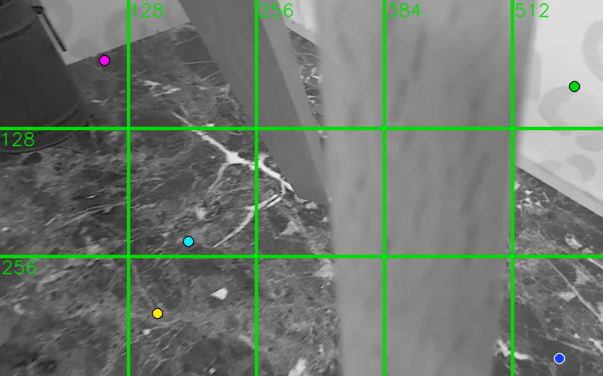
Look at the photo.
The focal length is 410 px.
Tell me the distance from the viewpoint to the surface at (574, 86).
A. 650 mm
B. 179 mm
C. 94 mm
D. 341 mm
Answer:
D
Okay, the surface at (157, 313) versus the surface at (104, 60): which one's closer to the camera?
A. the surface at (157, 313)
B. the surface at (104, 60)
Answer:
A
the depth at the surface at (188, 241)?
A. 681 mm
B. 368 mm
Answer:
B
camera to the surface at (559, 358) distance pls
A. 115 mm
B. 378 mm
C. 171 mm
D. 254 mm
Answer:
D
